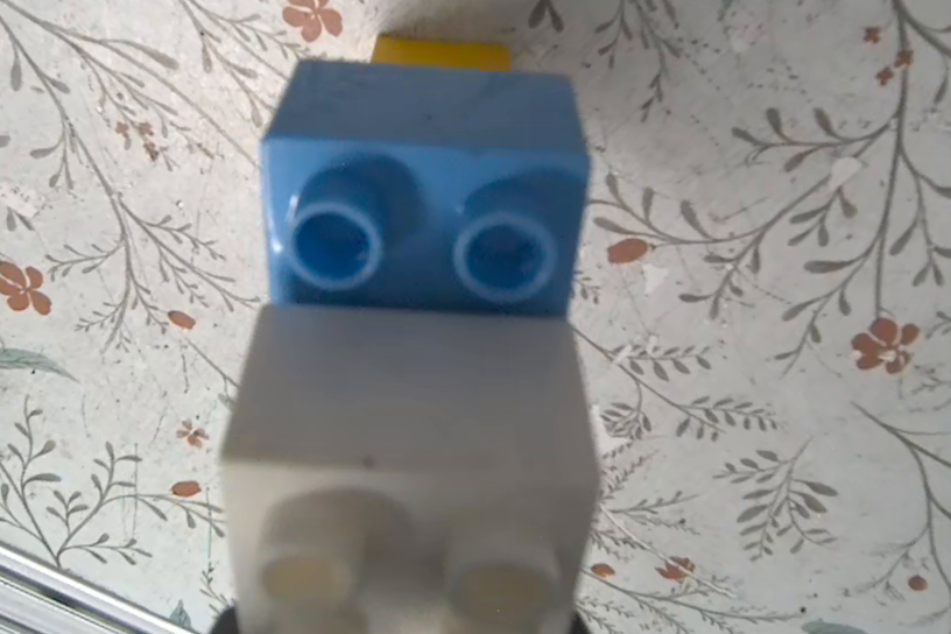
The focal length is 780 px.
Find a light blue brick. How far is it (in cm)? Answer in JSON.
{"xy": [425, 191], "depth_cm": 7.8}
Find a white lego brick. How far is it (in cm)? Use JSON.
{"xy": [404, 478], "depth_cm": 6.5}
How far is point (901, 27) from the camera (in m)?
0.18
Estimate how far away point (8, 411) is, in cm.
26.1
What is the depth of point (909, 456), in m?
0.24
